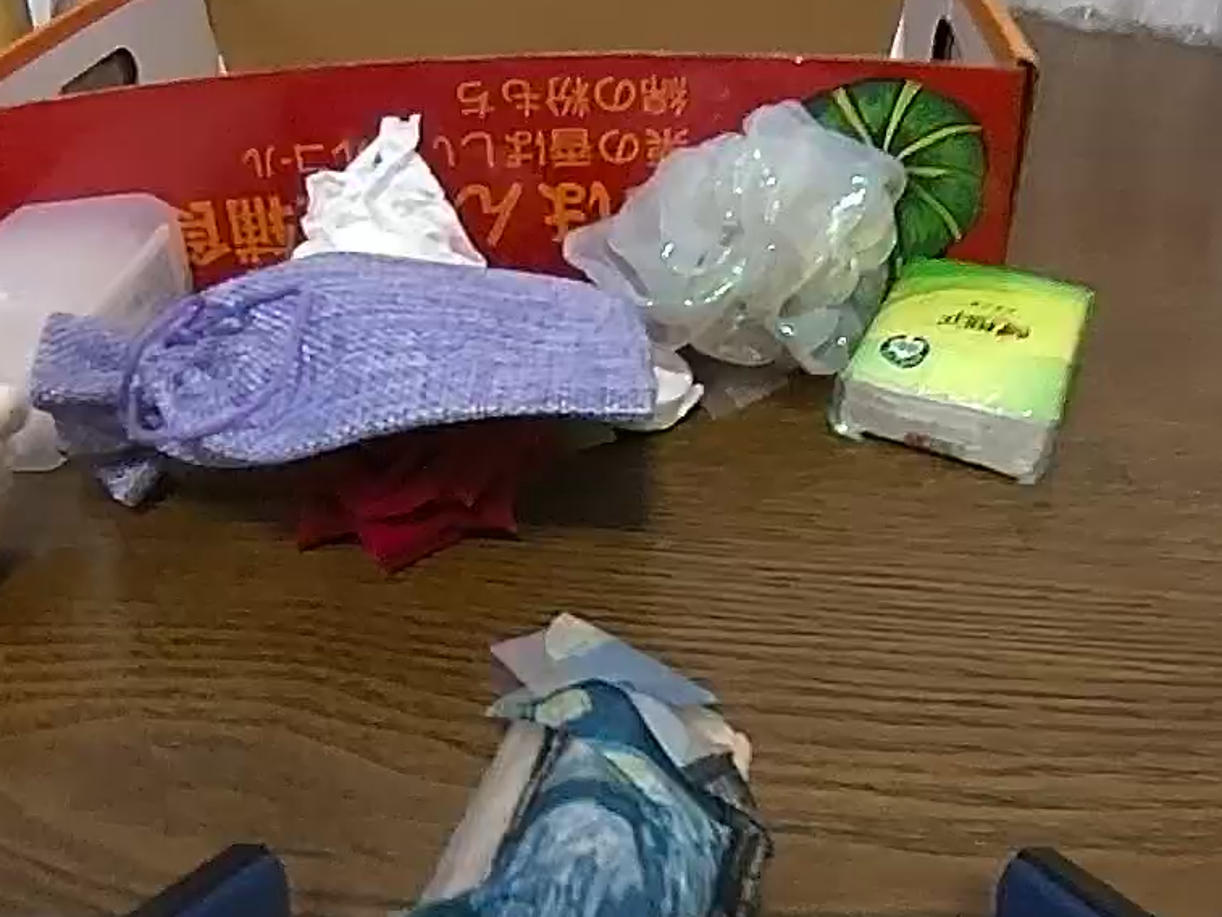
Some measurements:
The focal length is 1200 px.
Q1. To reach the green tissue pack, which way would the box near [210, 94] need to slide across the image, right or left?
[1] right
[2] left
A1. 1

Q2. The green tissue pack is the destination. Which way should the red cloth near [407, 494] be pushed: left or right?
[1] right
[2] left
A2. 1

Q3. I need to know whether the green tissue pack is too wide for fingers that open to 3 cm. Is it?
[1] No
[2] Yes
A3. 2

Q4. To be placed on the red cloth near [407, 494], does the box near [210, 94] have to go down or up in the frame?
[1] up
[2] down
A4. 2

Q5. To reach the box near [210, 94] in this image, which way should the green tissue pack go vertically?
[1] down
[2] up
A5. 2

